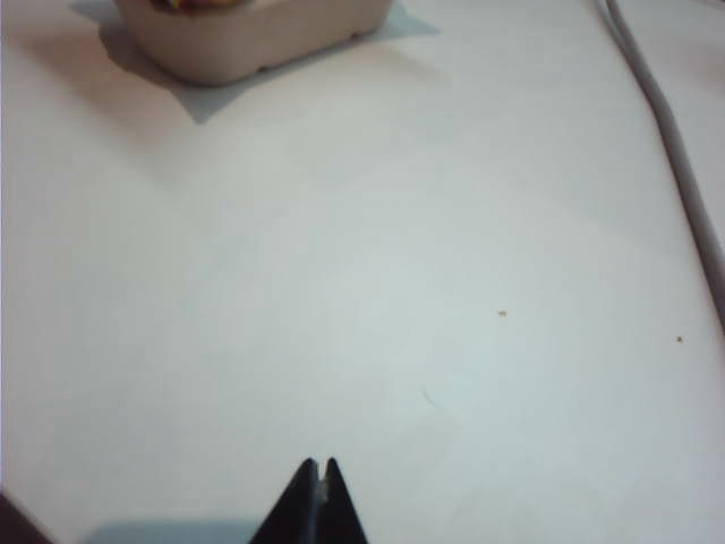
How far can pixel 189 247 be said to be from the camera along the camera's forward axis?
0.674 feet

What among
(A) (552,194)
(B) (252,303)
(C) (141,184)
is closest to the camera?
(B) (252,303)

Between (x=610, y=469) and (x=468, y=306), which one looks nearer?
(x=610, y=469)

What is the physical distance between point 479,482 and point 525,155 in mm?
173

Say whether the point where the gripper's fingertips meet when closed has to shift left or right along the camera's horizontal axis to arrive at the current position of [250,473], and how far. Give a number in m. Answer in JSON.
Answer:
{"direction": "left", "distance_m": 0.026}

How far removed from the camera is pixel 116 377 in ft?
0.55

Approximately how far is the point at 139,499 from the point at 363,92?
227mm

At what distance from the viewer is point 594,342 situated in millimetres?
198

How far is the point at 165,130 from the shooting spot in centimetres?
24.9

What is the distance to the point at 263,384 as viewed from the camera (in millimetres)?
172

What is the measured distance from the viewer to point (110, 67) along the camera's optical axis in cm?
27.8

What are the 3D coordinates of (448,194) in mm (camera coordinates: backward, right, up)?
(-243, 37, 36)

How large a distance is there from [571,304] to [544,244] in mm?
32

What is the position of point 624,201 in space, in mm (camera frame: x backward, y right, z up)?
(-254, 126, 34)

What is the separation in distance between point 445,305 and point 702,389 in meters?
0.10

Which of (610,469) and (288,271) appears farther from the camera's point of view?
(288,271)

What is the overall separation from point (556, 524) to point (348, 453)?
65 mm

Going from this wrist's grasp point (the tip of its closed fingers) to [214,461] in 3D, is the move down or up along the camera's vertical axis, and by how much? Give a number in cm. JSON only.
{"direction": "down", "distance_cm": 2.0}

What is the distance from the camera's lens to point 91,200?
0.708 ft

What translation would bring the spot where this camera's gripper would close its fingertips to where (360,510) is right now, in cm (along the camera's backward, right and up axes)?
(-5.5, 0.7, -3.3)

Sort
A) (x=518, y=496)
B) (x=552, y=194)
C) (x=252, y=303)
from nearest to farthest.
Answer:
1. (x=518, y=496)
2. (x=252, y=303)
3. (x=552, y=194)

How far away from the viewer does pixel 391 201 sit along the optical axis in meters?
0.24

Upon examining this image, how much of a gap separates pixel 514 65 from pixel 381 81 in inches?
3.65

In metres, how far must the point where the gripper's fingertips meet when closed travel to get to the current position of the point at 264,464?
0.07

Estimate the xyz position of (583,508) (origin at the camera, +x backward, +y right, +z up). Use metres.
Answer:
(-0.158, 0.066, -0.073)

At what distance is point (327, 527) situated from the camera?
7.9cm

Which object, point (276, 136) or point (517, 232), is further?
point (276, 136)
